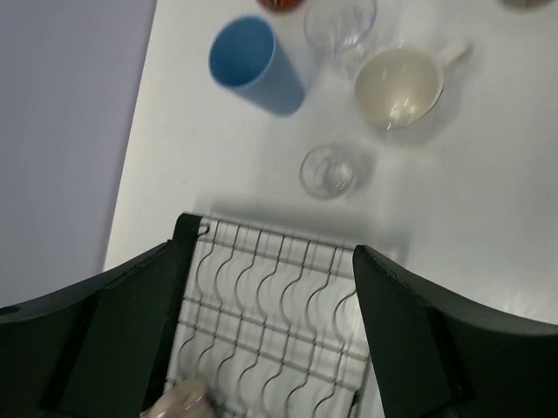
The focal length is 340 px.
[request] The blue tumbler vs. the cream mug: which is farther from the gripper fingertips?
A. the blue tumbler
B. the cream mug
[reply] A. the blue tumbler
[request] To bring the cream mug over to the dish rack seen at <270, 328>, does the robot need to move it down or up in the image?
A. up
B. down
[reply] B. down
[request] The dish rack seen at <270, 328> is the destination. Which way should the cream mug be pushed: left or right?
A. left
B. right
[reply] A. left
